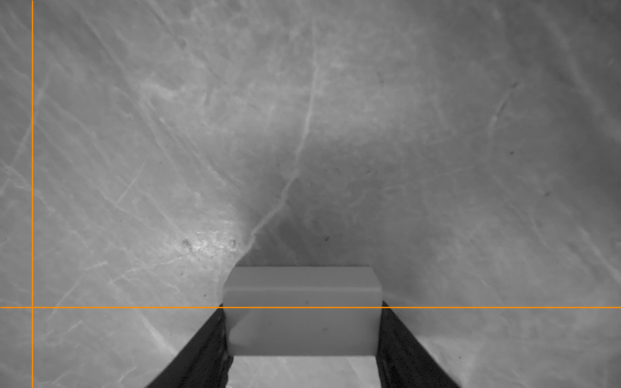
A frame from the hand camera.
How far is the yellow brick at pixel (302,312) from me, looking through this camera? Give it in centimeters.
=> 8.3
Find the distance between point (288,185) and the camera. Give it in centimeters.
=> 8.8
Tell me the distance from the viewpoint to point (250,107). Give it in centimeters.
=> 8.1
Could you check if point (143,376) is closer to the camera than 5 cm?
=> No.
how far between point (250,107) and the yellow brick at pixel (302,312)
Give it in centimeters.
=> 7.5
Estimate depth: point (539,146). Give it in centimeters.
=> 8.4
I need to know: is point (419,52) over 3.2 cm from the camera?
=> Yes.
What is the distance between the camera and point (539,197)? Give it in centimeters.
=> 8.8
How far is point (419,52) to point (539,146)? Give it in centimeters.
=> 5.9
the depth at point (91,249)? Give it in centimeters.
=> 9.4
